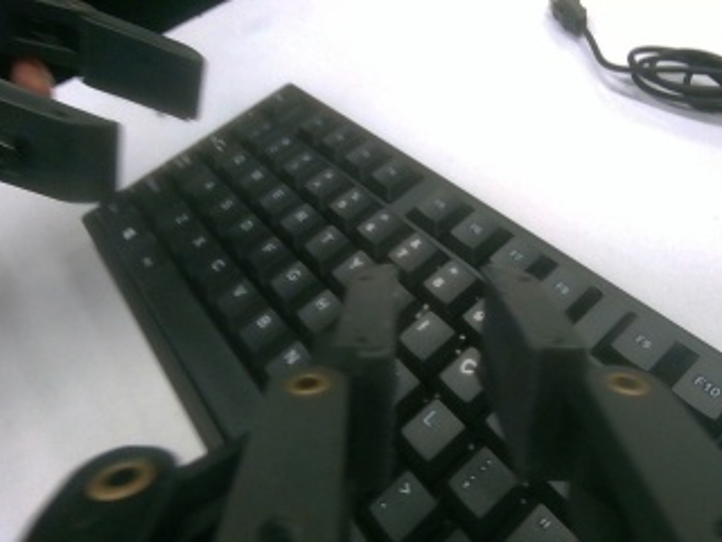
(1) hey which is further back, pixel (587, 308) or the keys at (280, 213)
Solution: the keys at (280, 213)
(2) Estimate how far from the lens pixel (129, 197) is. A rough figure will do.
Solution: around 245 mm
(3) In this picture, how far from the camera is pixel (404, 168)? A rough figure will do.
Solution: around 202 mm
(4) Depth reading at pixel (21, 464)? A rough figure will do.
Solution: around 187 mm
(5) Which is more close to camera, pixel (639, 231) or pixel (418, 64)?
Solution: pixel (639, 231)
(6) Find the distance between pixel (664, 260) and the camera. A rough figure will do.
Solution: around 173 mm
